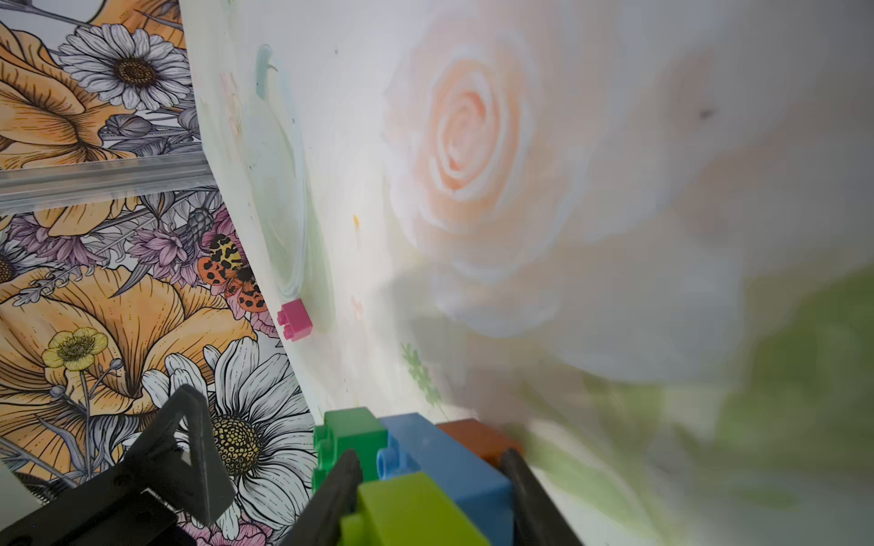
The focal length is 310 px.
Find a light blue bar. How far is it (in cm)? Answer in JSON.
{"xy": [450, 458], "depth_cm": 8.9}
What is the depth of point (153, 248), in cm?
51.4
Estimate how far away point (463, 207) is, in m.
0.102
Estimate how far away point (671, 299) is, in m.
0.065
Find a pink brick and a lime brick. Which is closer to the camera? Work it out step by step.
Pink brick: pixel (293, 319), depth ≈ 31.0 cm
Lime brick: pixel (406, 511), depth ≈ 6.4 cm
Depths: 6.4 < 31.0
Closer to the camera: lime brick
